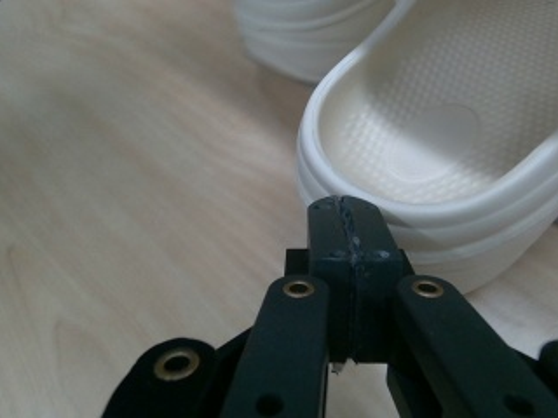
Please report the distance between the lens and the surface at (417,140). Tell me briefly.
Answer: The scene depth at the surface at (417,140) is 16.0 centimeters.
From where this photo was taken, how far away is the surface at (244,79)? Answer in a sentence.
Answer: The picture puts the surface at (244,79) at a depth of 23.4 centimeters.
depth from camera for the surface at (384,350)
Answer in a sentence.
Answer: Along the camera's viewing axis, the surface at (384,350) is 7.8 centimeters out.
